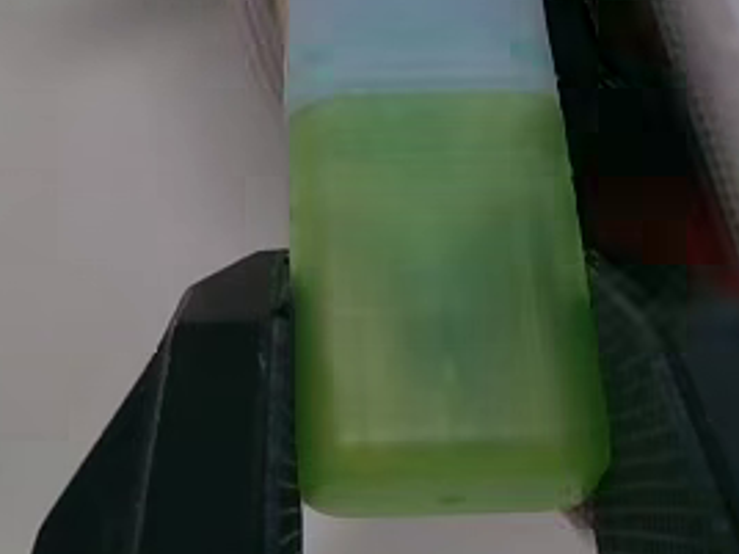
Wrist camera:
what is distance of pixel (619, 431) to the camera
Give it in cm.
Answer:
About 8.2 cm from the camera.
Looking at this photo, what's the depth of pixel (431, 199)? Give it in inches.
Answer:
That's 3.6 in.
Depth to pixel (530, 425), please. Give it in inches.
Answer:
Around 3.2 in.
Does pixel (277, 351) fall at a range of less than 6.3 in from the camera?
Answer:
yes
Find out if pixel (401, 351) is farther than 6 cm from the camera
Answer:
yes
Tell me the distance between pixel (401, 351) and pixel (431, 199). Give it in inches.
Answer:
I get 0.5 in.
